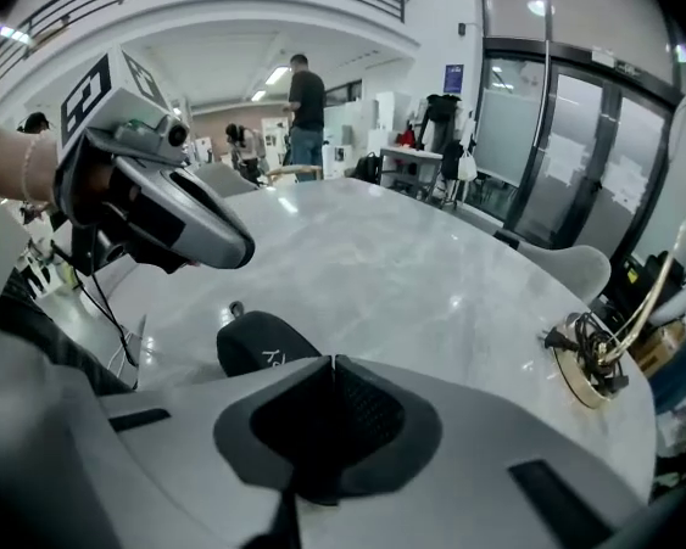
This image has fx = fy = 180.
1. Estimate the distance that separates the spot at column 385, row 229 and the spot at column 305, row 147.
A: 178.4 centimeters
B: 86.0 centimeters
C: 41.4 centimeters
A: 178.4 centimeters
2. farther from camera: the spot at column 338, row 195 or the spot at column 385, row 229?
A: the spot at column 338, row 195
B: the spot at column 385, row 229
A: the spot at column 338, row 195
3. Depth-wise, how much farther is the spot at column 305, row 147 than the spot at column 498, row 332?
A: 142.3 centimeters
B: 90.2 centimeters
A: 142.3 centimeters
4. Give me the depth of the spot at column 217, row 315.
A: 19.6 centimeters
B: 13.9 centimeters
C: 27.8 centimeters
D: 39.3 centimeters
A: 19.6 centimeters
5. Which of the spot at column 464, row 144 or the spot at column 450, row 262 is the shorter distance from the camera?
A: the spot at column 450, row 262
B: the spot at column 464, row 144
A: the spot at column 450, row 262
